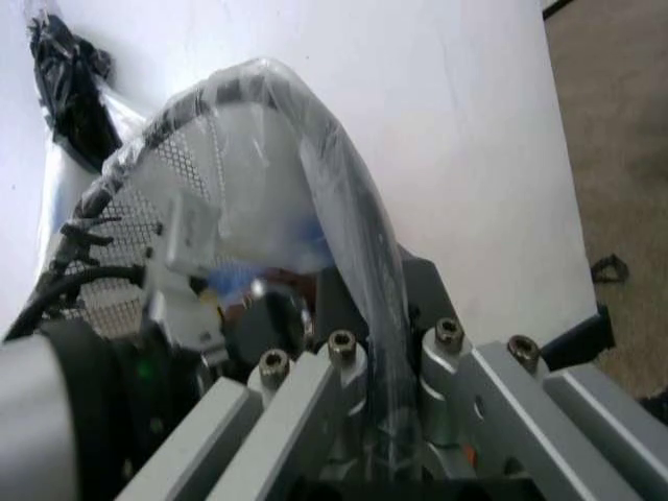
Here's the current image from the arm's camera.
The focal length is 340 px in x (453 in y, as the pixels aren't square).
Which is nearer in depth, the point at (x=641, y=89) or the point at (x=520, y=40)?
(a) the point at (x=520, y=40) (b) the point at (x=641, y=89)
(a) the point at (x=520, y=40)
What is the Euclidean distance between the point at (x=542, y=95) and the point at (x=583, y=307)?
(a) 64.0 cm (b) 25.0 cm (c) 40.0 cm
(b) 25.0 cm
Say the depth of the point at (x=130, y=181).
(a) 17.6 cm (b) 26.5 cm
(a) 17.6 cm
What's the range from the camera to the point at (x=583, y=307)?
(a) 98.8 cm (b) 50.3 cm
(b) 50.3 cm
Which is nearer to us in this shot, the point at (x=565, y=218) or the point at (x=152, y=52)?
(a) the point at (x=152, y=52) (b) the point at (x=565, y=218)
(a) the point at (x=152, y=52)
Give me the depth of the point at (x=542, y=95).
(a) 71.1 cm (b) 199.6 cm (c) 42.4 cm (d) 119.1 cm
(c) 42.4 cm
